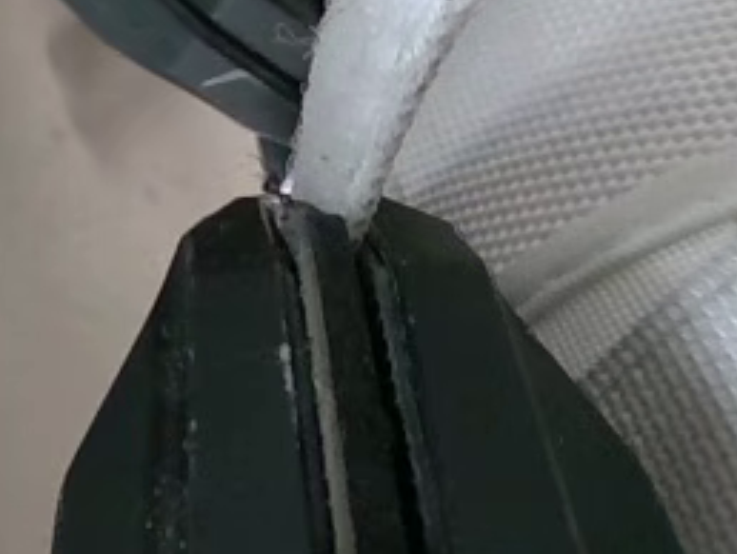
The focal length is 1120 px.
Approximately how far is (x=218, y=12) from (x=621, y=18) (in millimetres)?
52

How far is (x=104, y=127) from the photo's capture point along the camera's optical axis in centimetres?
20.2

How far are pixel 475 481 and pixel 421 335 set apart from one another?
1.2cm

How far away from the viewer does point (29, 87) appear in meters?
0.21

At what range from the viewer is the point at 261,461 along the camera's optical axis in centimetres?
6.2

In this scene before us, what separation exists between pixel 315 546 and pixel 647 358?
1.42 inches

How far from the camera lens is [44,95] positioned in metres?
0.21

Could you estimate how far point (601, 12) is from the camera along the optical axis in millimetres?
109

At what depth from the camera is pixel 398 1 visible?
8.6 cm

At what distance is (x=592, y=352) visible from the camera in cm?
8.9

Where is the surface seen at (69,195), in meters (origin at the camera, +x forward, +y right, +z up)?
(0.203, -0.056, 0.015)

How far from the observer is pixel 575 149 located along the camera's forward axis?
10.1 cm

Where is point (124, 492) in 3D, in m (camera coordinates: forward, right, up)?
(0.063, -0.014, -0.012)

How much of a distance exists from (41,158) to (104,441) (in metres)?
0.15

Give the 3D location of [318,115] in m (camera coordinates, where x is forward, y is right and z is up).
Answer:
(0.094, -0.004, 0.014)

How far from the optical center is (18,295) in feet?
0.67

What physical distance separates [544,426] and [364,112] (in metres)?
0.03
